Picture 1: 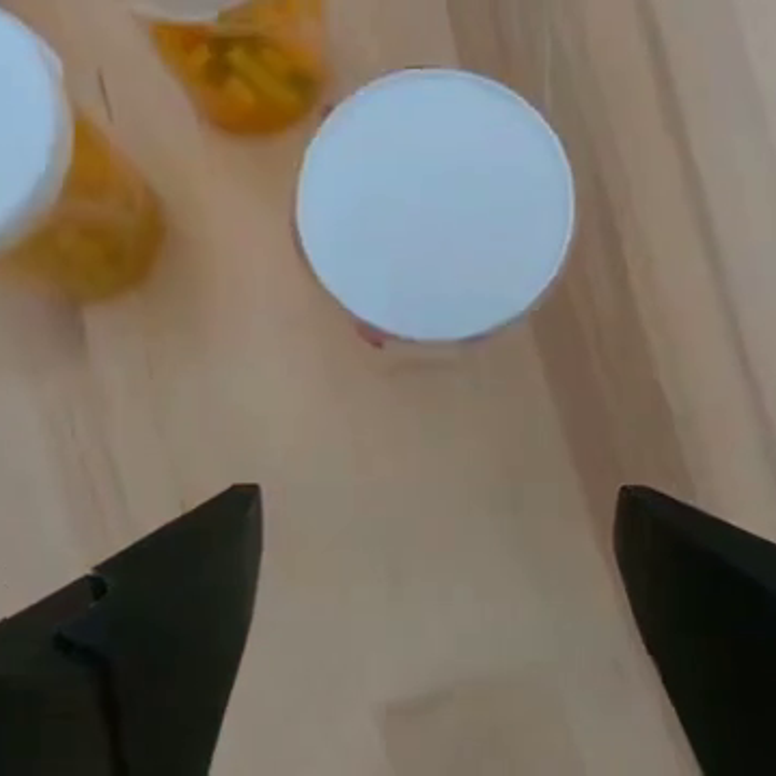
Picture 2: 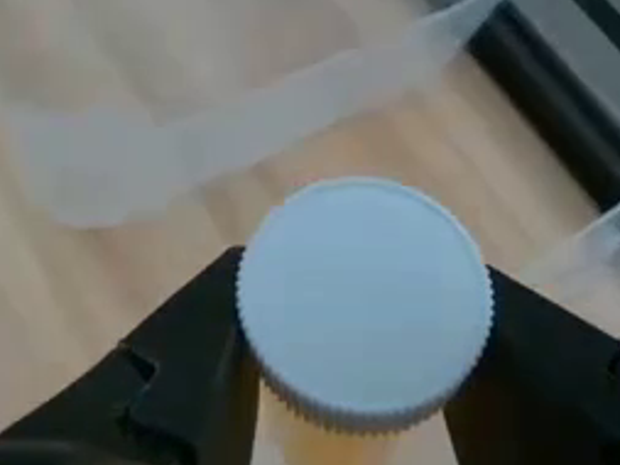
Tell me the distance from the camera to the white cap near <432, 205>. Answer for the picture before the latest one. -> approx. 11.2 cm
